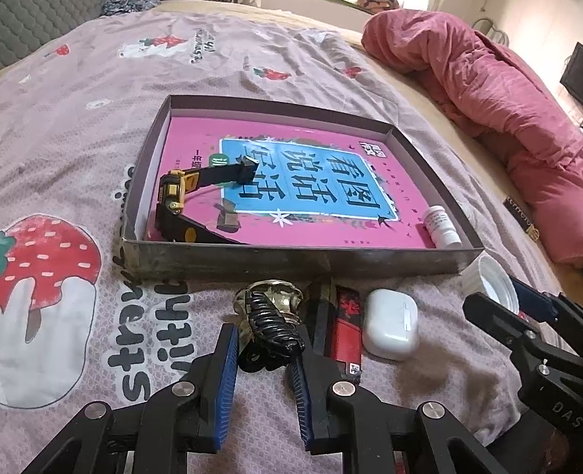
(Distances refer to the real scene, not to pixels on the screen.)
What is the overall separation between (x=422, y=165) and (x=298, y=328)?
29.8 cm

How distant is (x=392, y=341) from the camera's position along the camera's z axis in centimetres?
18.2

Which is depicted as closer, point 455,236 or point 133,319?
point 133,319

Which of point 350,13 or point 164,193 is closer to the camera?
point 164,193

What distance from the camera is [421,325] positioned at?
214 mm

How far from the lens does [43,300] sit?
13.1 centimetres

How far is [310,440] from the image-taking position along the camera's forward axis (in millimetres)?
61

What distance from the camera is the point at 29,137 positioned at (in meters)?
0.215

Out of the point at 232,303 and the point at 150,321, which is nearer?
the point at 150,321

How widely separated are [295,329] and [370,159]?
0.939 ft

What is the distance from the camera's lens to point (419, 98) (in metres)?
0.737

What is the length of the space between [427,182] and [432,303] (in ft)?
0.511

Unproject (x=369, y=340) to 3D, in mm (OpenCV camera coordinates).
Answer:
(54, 69, 184)

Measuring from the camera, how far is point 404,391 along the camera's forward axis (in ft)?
0.558

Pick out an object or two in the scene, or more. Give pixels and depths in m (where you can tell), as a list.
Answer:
- shallow box [296,264]: 0.191 m
- lighter [343,331]: 0.187 m
- brass knob [274,295]
- black hair clip [272,331]: 0.105 m
- white earbud case [390,323]: 0.191 m

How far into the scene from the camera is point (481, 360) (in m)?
0.201

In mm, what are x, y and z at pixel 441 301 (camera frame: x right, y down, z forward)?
(137, 55, 235)

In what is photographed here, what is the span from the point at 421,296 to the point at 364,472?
21.0 centimetres
